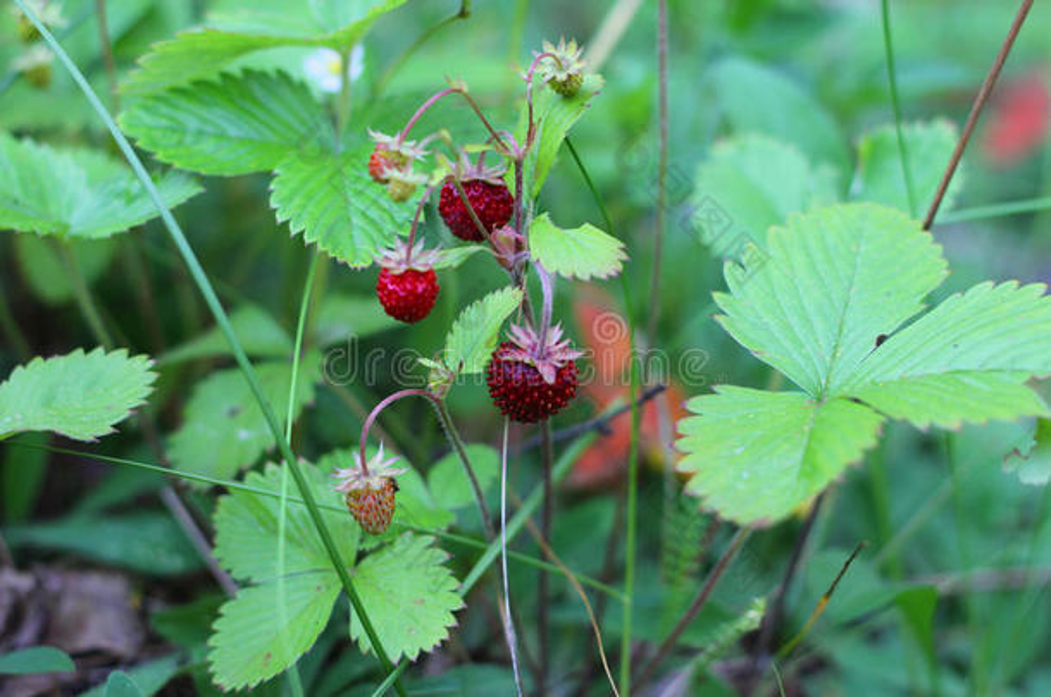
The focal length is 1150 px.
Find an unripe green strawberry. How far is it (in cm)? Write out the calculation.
Pixel: (369, 491)
Endpoints: (374, 534), (379, 446)
Apparent size = √((379 - 374)² + (534 - 446)²) = 88 px
Real size ≈ 1.2 cm
Distance from the camera = focal length × real size / apparent size = 1150 × 1.2 / 88 = 15.7 cm
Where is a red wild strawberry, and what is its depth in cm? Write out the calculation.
Pixel: (533, 376)
Endpoints: (509, 417), (559, 327)
Apparent size = √((559 - 509)² + (417 - 327)²) = 103 px
Real size ≈ 1.4 cm
Distance from the camera = focal length × real size / apparent size = 1150 × 1.4 / 103 = 15.6 cm
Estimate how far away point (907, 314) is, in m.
0.17
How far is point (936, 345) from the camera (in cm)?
16.5
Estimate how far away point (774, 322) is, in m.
0.17
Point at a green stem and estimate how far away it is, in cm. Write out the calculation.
Pixel: (466, 465)
Endpoints: (438, 400), (493, 539)
Apparent size = √((493 - 438)² + (539 - 400)²) = 149 px
Real size ≈ 2.1 cm
Distance from the camera = focal length × real size / apparent size = 1150 × 2.1 / 149 = 16.2 cm
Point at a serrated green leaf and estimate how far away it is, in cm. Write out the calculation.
Pixel: (829, 289)
Endpoints: (738, 339), (929, 234)
Apparent size = √((929 - 738)² + (339 - 234)²) = 218 px
Real size ≈ 3.4 cm
Distance from the camera = focal length × real size / apparent size = 1150 × 3.4 / 218 = 17.9 cm
